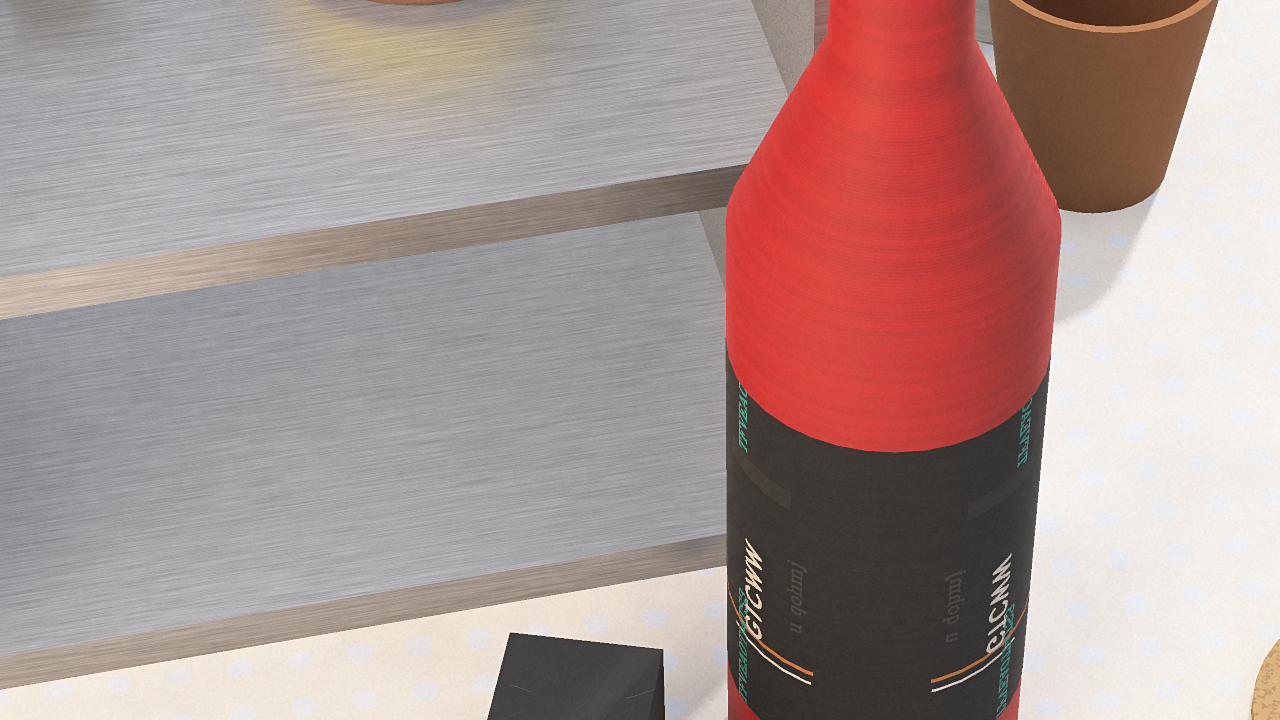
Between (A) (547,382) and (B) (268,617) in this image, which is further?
(A) (547,382)

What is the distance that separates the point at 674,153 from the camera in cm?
81.1

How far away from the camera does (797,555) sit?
2.496 ft

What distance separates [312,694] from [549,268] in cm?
17.0

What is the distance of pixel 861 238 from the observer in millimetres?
696

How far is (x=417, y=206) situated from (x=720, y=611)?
164 millimetres

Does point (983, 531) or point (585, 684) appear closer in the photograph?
point (983, 531)

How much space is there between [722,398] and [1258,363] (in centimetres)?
16.3

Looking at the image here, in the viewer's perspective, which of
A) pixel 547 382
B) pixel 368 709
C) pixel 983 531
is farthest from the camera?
pixel 547 382

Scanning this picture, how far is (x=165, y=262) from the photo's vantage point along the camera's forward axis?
31.08 inches

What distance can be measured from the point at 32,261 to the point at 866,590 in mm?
218

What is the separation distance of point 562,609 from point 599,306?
111mm

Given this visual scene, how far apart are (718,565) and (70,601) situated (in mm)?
180

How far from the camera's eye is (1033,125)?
0.993 m

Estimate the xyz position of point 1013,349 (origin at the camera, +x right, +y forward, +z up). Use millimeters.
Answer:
(83, 719, 2)

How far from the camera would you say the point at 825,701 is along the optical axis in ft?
2.595

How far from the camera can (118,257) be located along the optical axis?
2.581ft

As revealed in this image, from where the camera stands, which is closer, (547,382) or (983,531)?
(983,531)

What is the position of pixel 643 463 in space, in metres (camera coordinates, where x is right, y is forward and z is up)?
(0.001, 0.919, -0.030)

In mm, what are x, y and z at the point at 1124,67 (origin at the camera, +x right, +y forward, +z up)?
(145, 962, 87)

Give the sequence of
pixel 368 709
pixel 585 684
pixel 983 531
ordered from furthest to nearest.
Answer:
1. pixel 368 709
2. pixel 585 684
3. pixel 983 531

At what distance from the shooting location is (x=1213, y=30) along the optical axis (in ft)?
3.540

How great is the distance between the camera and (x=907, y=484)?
734mm
